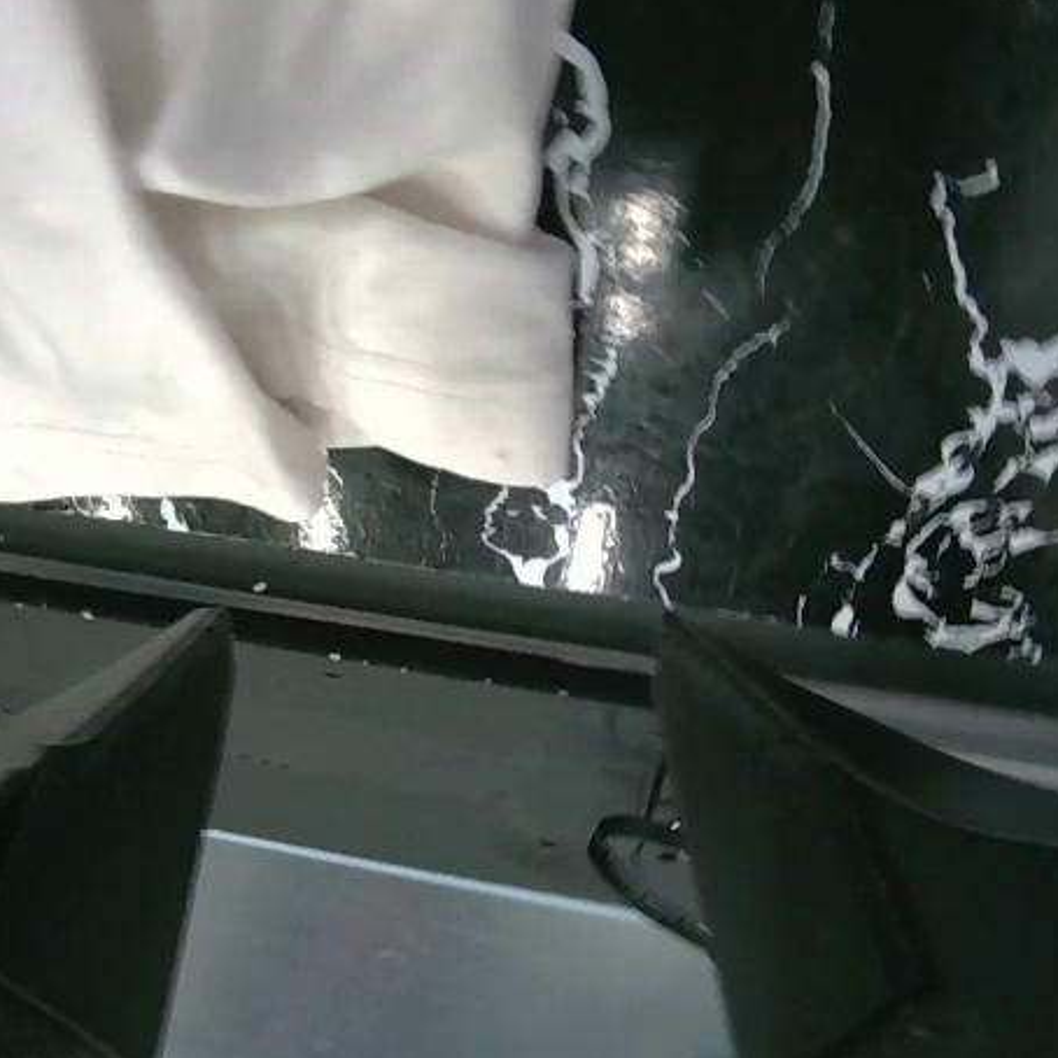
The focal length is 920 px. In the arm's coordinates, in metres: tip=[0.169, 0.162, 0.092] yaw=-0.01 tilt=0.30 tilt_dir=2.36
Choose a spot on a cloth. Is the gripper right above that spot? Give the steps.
Cloth: at (136, 220)
Where the gripper would land: (494, 458)
Gap right in the image ≈ -0.063 m
Gap up in the image ≈ 0.051 m
Image right, in the arm's axes = (cos(yaw), sin(yaw)) = (cos(-0.01), sin(-0.01)) = (1.000, -0.010)
Image up, in the arm's axes = (-sin(yaw), cos(yaw)) = (0.010, 1.000)
Move = gap right × image right + gap up × image up = -0.063 × (1.000, -0.010) + 0.051 × (0.010, 1.000) = (-0.062, 0.052) m
Target = tip + move = (0.169, 0.162) + (-0.062, 0.052) = (0.107, 0.214) m
Distance to move = √((-0.062)² + 0.052²) = 0.081 m
Lined up (within 0.02 m)? 0.081 ≥ 0.02, so no
